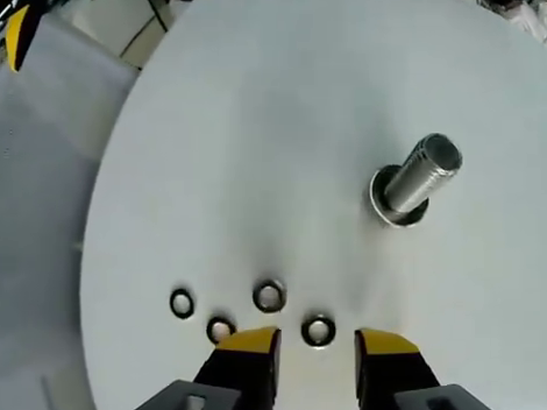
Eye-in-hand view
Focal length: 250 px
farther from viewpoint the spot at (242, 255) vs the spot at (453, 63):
The spot at (453, 63).
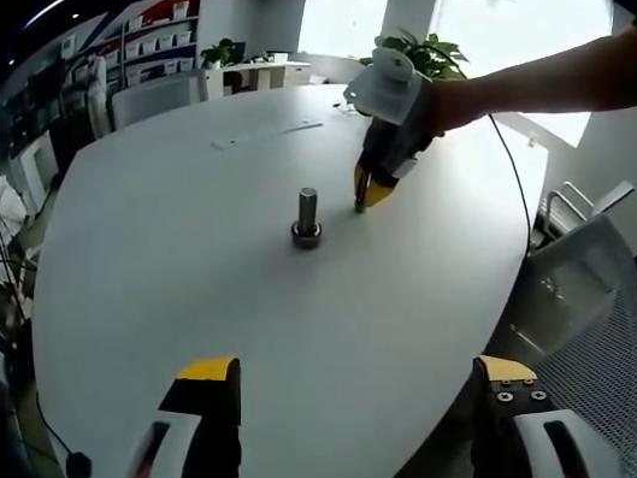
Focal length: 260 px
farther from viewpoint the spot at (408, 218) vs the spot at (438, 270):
The spot at (408, 218).
